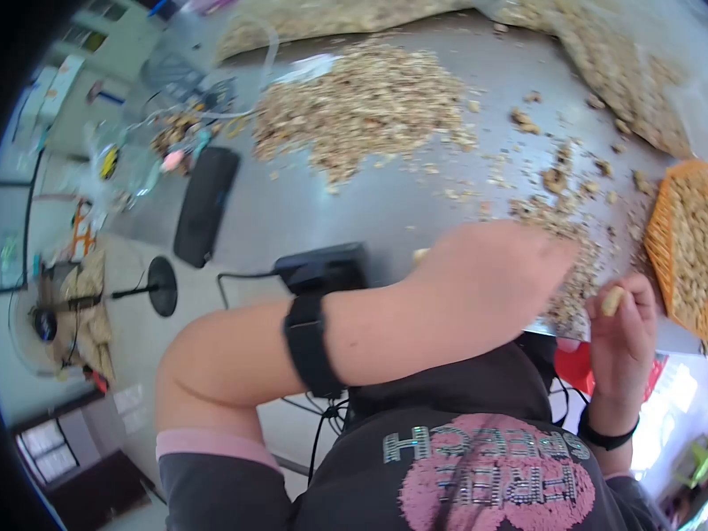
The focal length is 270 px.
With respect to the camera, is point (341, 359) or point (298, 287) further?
point (298, 287)

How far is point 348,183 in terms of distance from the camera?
0.906ft

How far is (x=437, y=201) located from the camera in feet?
0.833

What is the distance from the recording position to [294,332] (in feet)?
0.500

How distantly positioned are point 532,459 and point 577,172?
11.49 inches

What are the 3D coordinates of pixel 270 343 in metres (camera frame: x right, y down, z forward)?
(-0.051, 0.046, 0.153)

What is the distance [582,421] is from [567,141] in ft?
1.045

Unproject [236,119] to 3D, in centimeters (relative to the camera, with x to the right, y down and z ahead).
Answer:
(-17.5, -20.7, 32.5)

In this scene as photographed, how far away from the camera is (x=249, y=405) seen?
0.514 ft

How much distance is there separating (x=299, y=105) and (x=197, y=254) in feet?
0.767

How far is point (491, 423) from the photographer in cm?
18.6

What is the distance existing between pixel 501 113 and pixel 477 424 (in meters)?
0.315

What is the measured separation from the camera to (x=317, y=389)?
0.152 metres

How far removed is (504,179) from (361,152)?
0.493 ft

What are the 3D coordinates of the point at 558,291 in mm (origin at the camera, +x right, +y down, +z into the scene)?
(205, 24, 217)

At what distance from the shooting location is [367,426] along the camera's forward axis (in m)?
0.227

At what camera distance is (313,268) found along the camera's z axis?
0.611ft

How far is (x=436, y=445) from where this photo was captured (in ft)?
0.543

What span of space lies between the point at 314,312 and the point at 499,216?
19.9cm
